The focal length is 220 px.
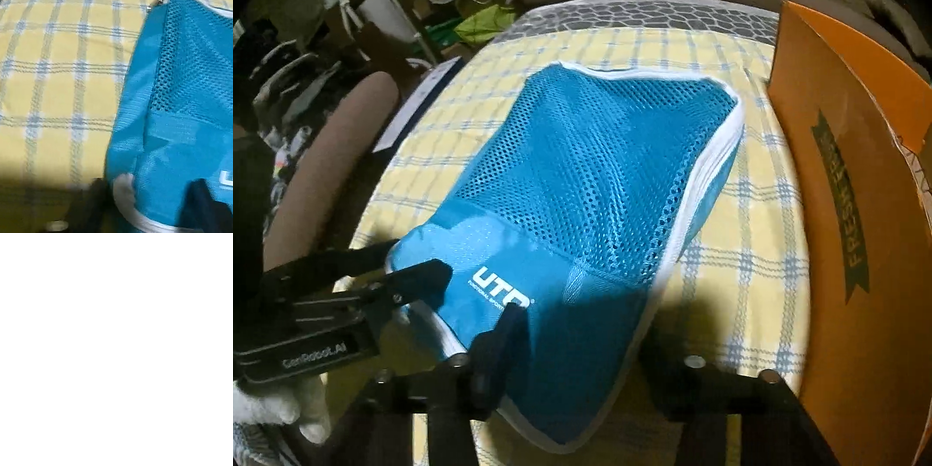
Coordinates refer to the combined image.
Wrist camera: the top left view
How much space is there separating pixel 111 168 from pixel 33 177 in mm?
47

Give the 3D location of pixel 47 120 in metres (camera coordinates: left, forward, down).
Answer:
(0.044, 0.137, 0.002)

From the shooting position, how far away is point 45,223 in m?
0.110

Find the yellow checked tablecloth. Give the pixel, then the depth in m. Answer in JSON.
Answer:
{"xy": [43, 75], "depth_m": 0.152}

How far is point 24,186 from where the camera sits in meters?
0.117

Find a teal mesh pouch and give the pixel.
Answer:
[219, 111]

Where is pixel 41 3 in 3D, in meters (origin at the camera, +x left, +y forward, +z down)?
(0.077, 0.190, -0.111)

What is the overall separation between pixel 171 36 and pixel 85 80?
7.4 centimetres

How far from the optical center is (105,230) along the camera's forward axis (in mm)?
113

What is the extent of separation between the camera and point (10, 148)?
0.414ft

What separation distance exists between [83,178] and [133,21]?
0.145 metres

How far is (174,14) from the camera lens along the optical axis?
16.8 cm

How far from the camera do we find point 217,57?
16.3 centimetres

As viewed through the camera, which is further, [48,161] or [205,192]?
[48,161]

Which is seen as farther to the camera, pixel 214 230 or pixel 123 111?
pixel 123 111

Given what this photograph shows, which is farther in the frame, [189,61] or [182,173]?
[189,61]

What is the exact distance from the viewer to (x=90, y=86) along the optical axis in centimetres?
15.3

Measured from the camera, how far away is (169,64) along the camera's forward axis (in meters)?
0.149

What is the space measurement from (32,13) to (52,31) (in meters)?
0.037
